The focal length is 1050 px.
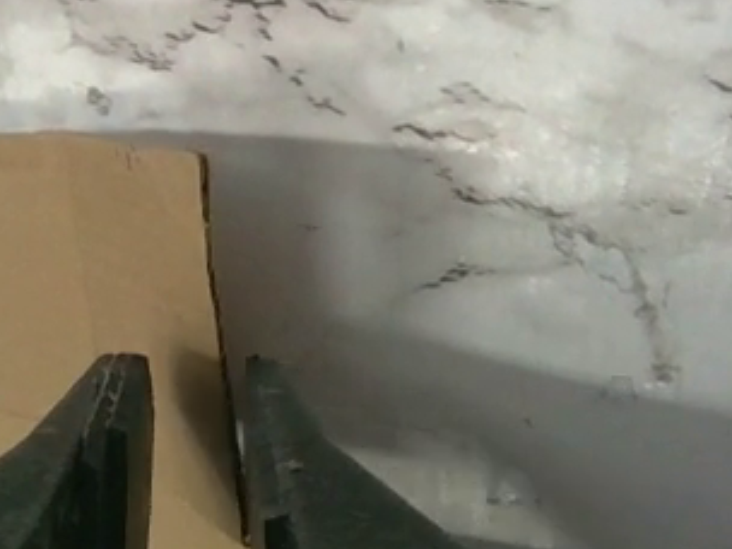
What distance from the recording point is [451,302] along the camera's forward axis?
150 mm

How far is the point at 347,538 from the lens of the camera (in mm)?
82

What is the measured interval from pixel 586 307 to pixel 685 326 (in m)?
0.013

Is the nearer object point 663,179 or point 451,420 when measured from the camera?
point 663,179

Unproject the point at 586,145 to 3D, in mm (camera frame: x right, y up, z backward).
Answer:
(27, 16, -136)

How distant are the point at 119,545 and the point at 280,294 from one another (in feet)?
0.226

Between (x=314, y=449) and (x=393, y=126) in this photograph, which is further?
(x=393, y=126)

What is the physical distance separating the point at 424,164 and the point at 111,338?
7.5 cm

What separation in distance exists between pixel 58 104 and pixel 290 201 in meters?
0.066

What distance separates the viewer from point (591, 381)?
0.138 metres

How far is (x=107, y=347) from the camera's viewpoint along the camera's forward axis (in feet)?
0.639

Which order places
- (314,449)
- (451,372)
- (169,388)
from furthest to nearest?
1. (169,388)
2. (451,372)
3. (314,449)

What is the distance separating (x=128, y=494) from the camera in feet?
0.372

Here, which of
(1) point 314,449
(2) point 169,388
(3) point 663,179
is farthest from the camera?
(2) point 169,388

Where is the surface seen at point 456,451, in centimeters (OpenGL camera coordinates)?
(1.2, -2.5, -15.1)

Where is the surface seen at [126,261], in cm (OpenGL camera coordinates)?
(-4.3, 0.2, -18.4)

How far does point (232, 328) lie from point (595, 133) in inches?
2.86

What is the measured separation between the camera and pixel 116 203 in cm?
18.4

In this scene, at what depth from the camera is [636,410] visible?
0.134 metres

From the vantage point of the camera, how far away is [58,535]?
0.277 feet

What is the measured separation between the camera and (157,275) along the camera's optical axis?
179 millimetres

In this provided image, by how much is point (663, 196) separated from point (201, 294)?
0.248 feet
